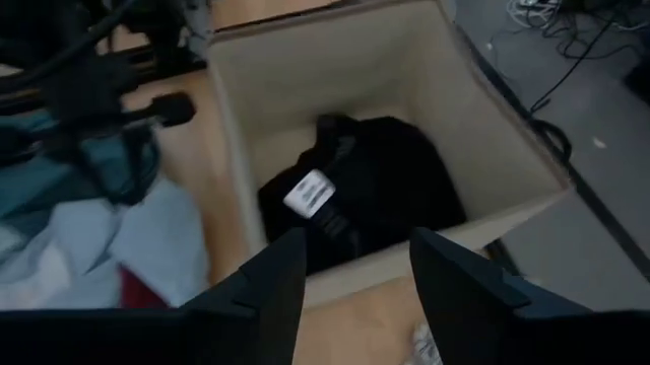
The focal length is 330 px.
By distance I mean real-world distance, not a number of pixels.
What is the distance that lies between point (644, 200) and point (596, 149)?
0.861 feet

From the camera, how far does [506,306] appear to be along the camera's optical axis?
59 millimetres

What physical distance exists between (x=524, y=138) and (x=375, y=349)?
0.987 ft

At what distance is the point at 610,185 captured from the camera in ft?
4.41

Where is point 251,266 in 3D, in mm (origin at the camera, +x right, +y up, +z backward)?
(-17, -19, -75)

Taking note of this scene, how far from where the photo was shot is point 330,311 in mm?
431

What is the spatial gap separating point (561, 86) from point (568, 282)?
0.96 meters

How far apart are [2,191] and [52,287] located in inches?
6.14

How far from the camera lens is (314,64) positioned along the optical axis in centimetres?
42.0

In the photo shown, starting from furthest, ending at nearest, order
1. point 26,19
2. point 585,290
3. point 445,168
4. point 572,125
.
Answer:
point 572,125 → point 585,290 → point 445,168 → point 26,19

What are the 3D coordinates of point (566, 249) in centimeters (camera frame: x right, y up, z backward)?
(90.8, -25.1, -122.8)

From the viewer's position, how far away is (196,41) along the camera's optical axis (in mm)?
603

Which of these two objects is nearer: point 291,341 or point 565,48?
point 291,341

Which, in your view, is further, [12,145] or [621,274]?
[621,274]

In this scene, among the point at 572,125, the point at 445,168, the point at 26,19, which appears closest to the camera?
the point at 26,19

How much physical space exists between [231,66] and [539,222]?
132.9 cm

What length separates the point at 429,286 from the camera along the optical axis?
0.297 feet

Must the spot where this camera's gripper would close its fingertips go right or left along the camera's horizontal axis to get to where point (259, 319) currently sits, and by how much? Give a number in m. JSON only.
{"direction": "left", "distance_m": 0.022}

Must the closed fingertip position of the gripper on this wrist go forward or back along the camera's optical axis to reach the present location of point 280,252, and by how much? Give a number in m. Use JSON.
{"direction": "back", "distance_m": 0.026}

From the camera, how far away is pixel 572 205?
130.5 cm

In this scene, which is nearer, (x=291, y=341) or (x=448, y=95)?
(x=291, y=341)

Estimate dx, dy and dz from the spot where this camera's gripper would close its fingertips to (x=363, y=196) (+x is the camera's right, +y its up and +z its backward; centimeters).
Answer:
(3.9, 0.2, -32.3)

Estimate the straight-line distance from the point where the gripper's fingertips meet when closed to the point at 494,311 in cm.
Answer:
5.3

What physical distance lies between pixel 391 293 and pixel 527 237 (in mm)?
1054

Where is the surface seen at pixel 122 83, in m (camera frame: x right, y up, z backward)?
(-0.179, 0.088, -0.286)

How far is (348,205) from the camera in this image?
0.42 metres

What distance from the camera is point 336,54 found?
415mm
